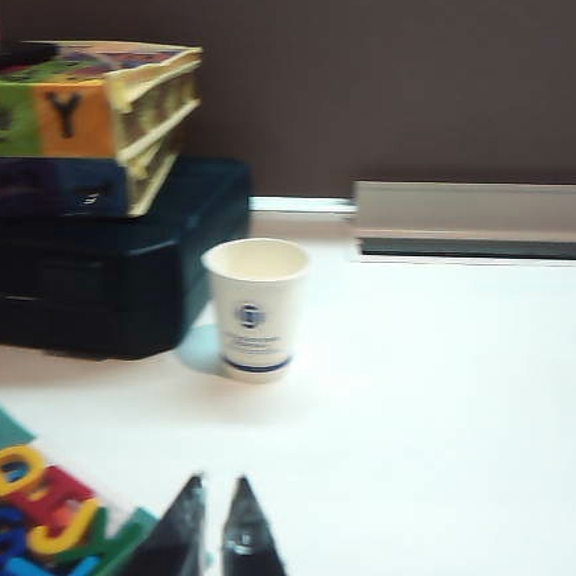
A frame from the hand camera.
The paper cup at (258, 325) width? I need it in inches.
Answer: 2 in
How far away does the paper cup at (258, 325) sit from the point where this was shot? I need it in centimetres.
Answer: 40 cm
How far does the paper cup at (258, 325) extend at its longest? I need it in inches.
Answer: 4 in
